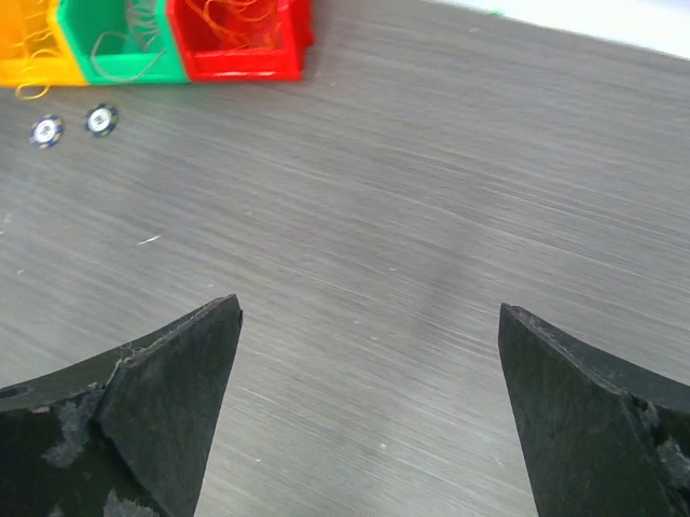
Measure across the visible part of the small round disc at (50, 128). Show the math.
True size ≈ 4.4 cm
Edges: (34, 145), (60, 118)
Size in the image = sqrt((60 - 34)^2 + (145 - 118)^2) = 37 px
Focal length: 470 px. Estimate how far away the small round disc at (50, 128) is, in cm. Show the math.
Distance = focal length * true size / size in the image = 470 * 4.4 / 37 = 55.9 cm
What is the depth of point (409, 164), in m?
0.44
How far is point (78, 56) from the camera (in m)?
0.47
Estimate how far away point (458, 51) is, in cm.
45.1
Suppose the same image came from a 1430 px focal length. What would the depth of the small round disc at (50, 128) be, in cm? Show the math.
Distance = focal length * true size / size in the image = 1430 * 4.4 / 37 = 170.1 cm
